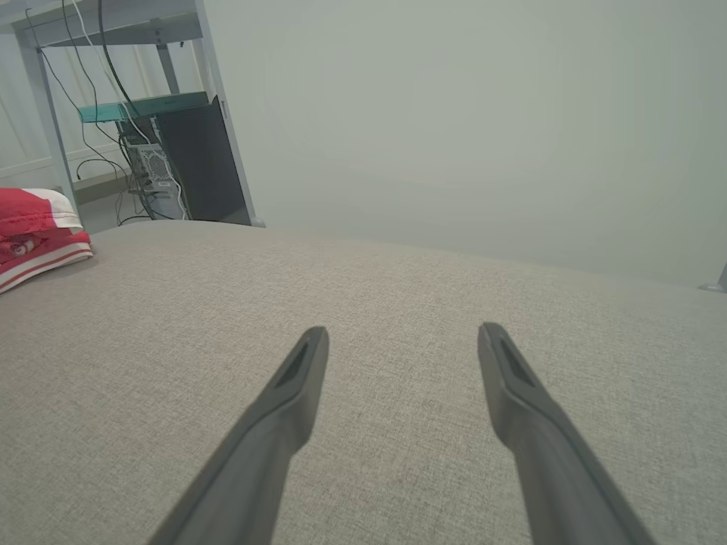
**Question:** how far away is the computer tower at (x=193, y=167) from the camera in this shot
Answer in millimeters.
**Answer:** About 1322 millimeters

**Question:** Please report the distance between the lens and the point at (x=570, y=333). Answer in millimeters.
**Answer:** About 255 millimeters

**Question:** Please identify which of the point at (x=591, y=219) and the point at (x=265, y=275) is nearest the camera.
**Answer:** The point at (x=265, y=275)

